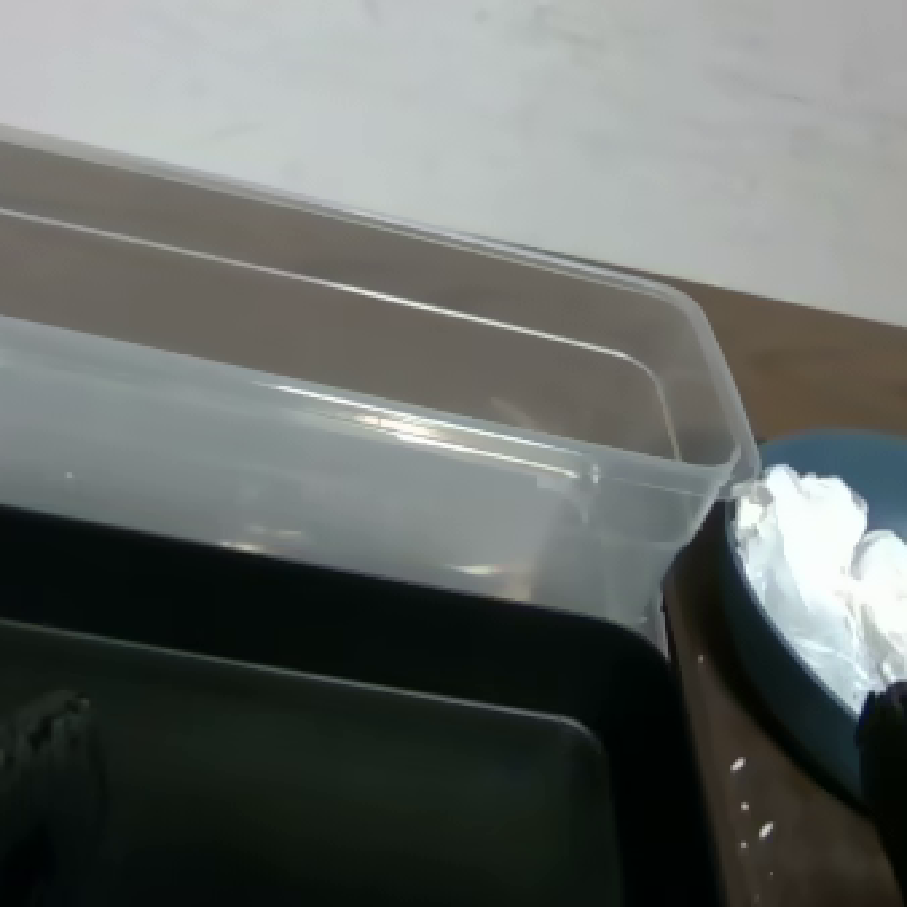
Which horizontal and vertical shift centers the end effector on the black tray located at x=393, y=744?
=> Left: 0.026 m, then down: 0.134 m.
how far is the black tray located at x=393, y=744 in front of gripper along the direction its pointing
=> 0.127 m.
